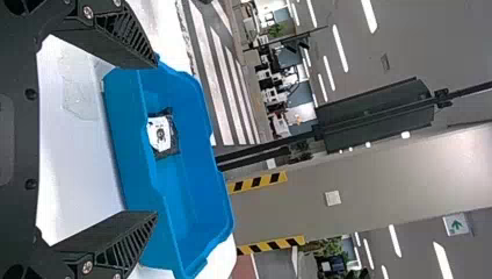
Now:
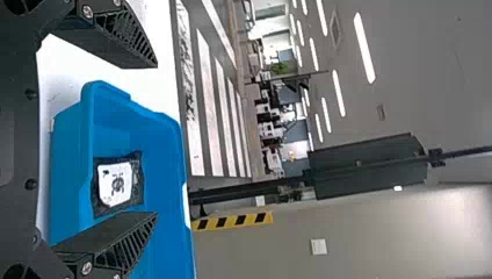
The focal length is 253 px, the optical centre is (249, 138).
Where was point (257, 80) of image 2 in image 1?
[254, 46]
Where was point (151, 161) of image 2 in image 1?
[180, 117]
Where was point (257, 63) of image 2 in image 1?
[252, 27]
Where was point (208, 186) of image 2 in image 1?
[223, 152]
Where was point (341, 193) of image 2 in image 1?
[351, 144]
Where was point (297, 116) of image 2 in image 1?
[300, 79]
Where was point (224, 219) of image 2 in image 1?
[241, 182]
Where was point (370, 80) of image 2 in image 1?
[372, 30]
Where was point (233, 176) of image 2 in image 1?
[243, 144]
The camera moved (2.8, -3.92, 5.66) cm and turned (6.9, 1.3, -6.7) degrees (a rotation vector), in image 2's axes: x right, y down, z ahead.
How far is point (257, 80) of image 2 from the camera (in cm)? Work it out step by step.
Same point in image 1: (254, 46)
Lens distortion: small
Corrected for the turn = (254, 46) rotated by (-6.9, -1.3, 6.7) degrees = (257, 80)
Disparity in x = 257 − 257 = 0 px, too small to triangulate
Depth by eye ≈ 793.5 cm
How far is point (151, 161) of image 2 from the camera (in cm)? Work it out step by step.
Same point in image 1: (180, 117)
Lens distortion: small
Corrected for the turn = (180, 117) rotated by (-6.9, -1.3, 6.7) degrees = (175, 139)
Disparity in x = 175 − 151 = 24 px
Pixels from centre = 175 − 249 = -74 px
Depth = (focal length × move right − pixels from centre × move ahead) / disparity = (253 × 2.8 − (-74) × 5.66) / 24 = (708.4 − (-418.84)) / 24 = 1127.24 / 24 = 47.0 cm
